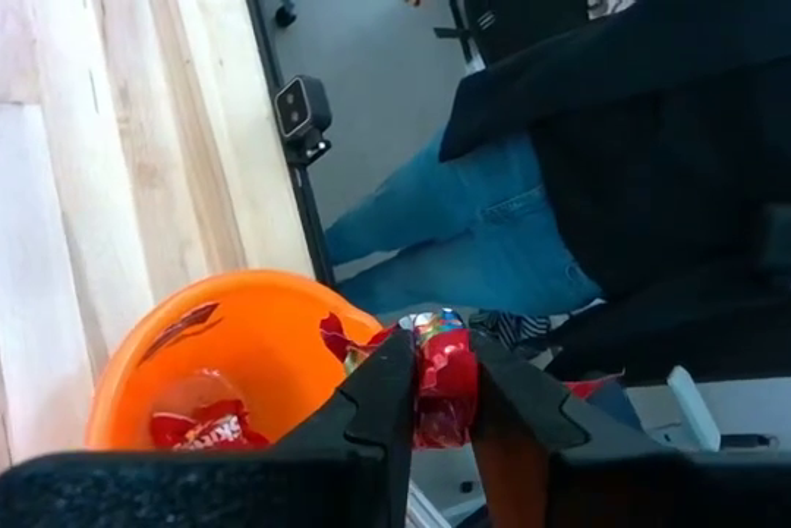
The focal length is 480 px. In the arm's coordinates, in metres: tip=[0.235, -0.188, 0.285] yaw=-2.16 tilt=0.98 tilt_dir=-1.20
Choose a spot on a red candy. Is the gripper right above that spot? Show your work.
Red candy: at (440, 368)
Where the gripper would land: (134, 427)
Offset right in the picture ≈ -0.014 m (measured parallel to the ground, though from here the point appears right of the landing spot)
Offset up in the picture ≈ -0.008 m (measured parallel to the ground, though from here the point appears above the landing spot)
Picture right, in the arm's axes = (cos(yaw), sin(yaw)) = (cos(-2.16), sin(-2.16)) = (-0.556, -0.831)
Picture up, in the arm's axes = (-sin(yaw), cos(yaw)) = (0.831, -0.556)
Move = offset right · picture right + offset up · picture up = -0.014 · (-0.556, -0.831) + (-0.008) · (0.831, -0.556) = (0.001, 0.016) m
Goal = tip + move = (0.235, -0.188) + (0.001, 0.016) = (0.236, -0.172) m
Length of the move = √(0.001² + 0.016²) = 0.016 m
Lined up (within 0.02 m)? 0.016 < 0.02, so yes
